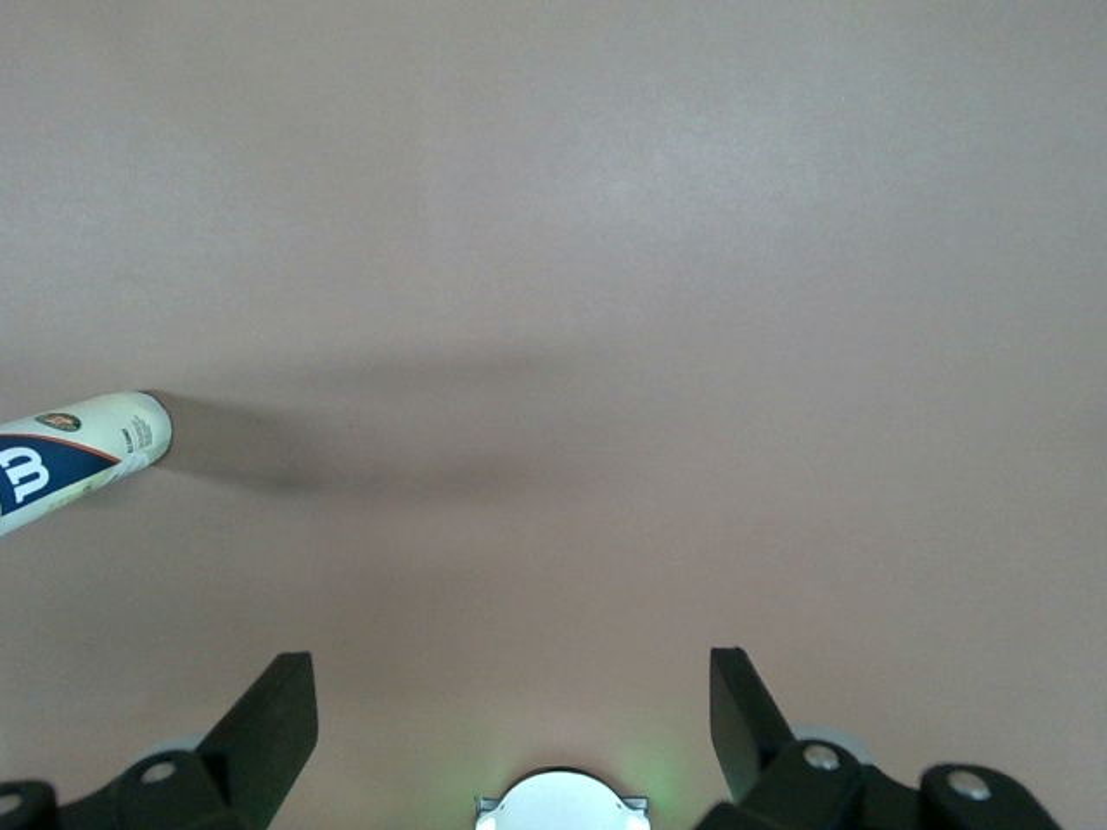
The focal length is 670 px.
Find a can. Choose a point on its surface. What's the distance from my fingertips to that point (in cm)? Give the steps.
Where the fingertips would meet: pixel (513, 661), depth ≈ 16.4 cm
Can: pixel (63, 453), depth ≈ 49.8 cm
Forward = object depth − fingertip depth = 49.8 − 16.4 = 33.4 cm
Right of the fingertips ≈ -36.0 cm
Down from the fingertips ≈ -3.3 cm
Total distance = √(forward² + right² + down²) = √(33.4² + (-36.0)² + (-3.3)²) = 49.2 cm
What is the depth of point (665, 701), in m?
0.691
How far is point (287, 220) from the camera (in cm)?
58.6
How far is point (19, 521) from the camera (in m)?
0.470
